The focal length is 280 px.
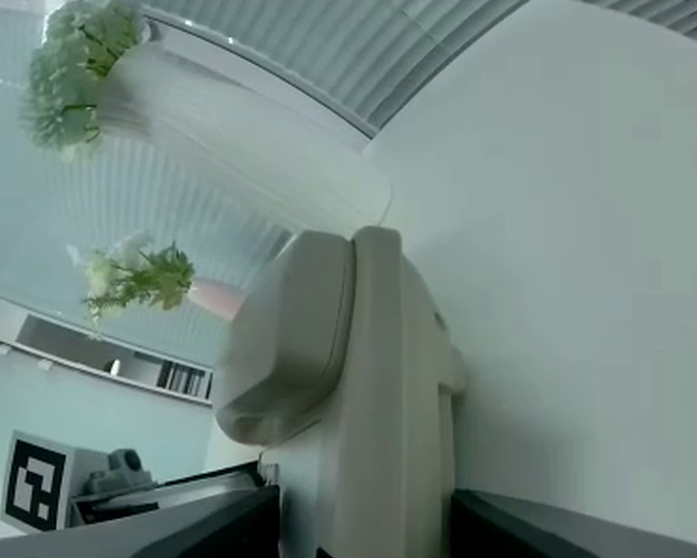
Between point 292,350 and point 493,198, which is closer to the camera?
point 292,350

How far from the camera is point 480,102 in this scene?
185 millimetres

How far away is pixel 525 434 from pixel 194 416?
2.287 m

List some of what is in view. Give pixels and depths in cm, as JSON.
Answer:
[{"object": "cream telephone", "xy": [371, 414], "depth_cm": 5.9}]

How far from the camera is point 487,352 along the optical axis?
106 mm

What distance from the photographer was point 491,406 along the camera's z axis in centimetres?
9.3

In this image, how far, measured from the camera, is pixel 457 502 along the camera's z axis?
2.46 inches

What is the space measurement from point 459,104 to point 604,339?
20.9 centimetres

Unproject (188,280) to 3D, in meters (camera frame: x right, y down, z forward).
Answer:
(-0.266, -0.005, 0.448)

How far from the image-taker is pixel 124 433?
1.400 m

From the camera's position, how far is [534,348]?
9.0cm

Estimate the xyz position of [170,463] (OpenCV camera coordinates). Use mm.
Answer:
(-1219, 1151, 1449)

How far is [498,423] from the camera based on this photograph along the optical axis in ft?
0.286

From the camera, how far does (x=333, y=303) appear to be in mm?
75

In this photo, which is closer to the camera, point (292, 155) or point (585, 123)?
point (585, 123)

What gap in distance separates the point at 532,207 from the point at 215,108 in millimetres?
211

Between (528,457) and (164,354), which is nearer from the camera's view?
(528,457)

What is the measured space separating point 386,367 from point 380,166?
0.867 ft
